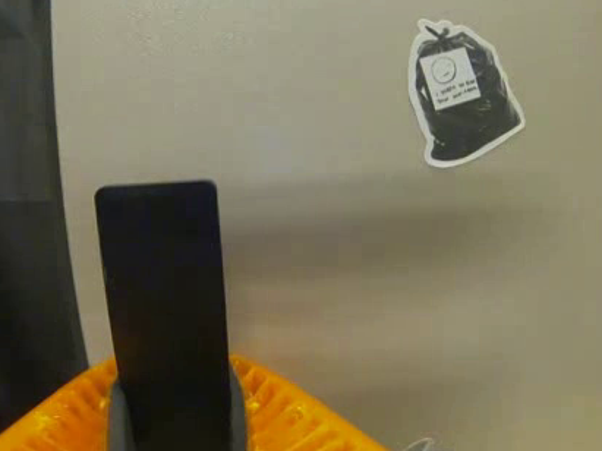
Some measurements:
depth of the spot at (x=120, y=153) = 14.6 centimeters
true distance the flat dark upright bar located at (x=164, y=341) to the dark tied bag located at (x=462, y=94) = 13.7 centimeters
the flat dark upright bar located at (x=164, y=341) z-depth = 12.7 centimeters
the spot at (x=346, y=292) depth = 17.2 centimeters
how much farther the spot at (x=337, y=374) is than the spot at (x=268, y=10) = 3.2 centimeters
the dark tied bag located at (x=462, y=94) depth (from camera) = 16.3 centimeters
